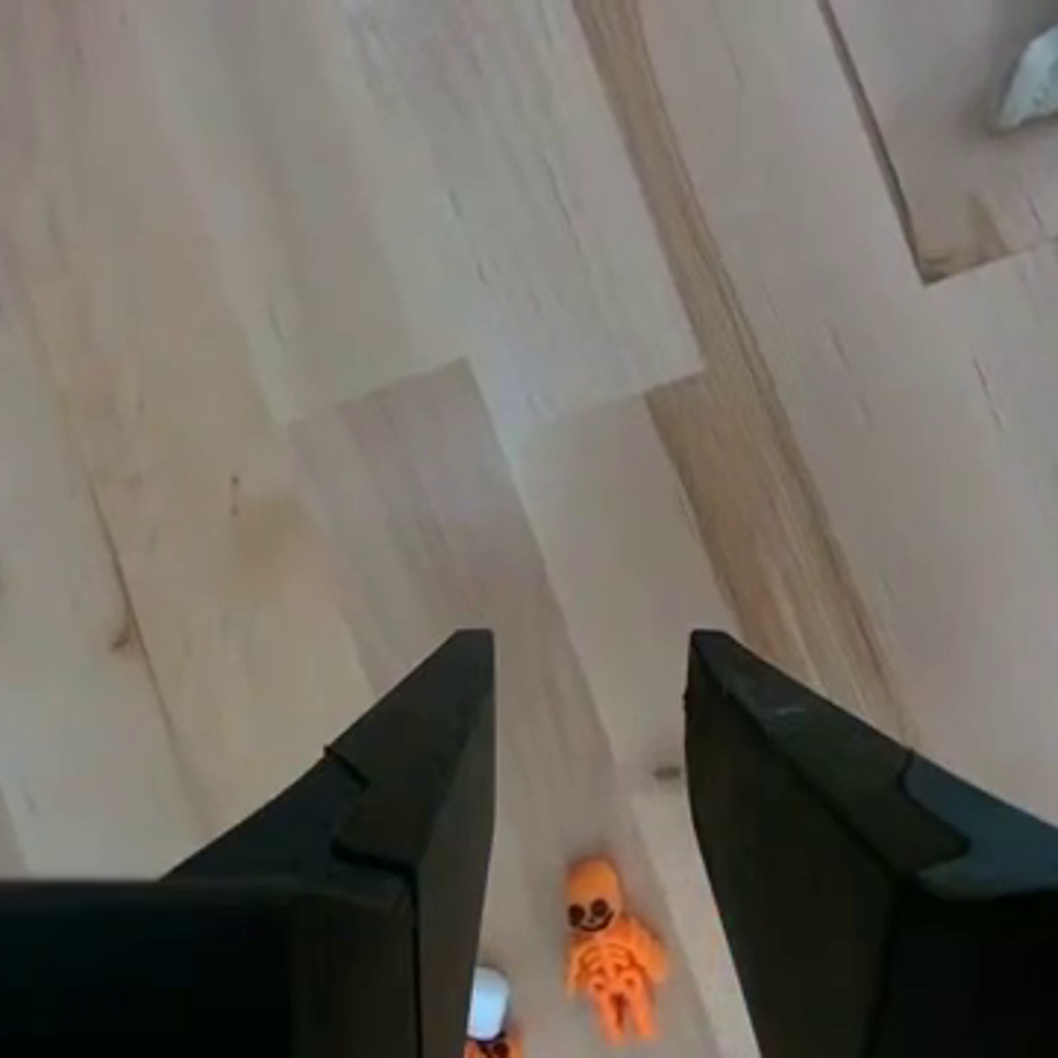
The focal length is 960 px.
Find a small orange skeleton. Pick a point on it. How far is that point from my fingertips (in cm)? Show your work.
Where the fingertips would meet: at (611, 686), depth: about 10.9 cm
Small orange skeleton: at (618, 956), depth: about 18.6 cm
Ahead = object depth - fingertip depth = 18.6 - 10.9 = 7.7 cm
Right of the fingertips: about 0.9 cm
Down from the fingertips: about 6.6 cm
Straight-line distance = sqrt(ahead^2 + right^2 + down^2) = sqrt(7.7^2 + 0.9^2 + 6.6^2) = 10.2 cm
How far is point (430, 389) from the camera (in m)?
0.195
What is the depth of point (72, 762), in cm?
21.0
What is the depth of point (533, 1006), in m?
0.198
